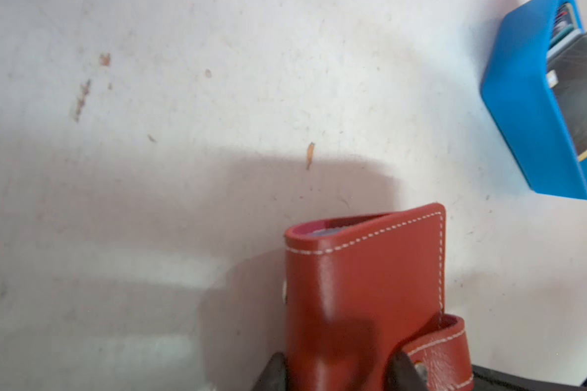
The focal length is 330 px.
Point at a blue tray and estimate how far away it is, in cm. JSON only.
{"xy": [517, 93], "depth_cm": 19.7}
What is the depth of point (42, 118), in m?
0.075
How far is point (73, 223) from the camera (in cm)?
7.8
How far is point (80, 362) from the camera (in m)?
0.079
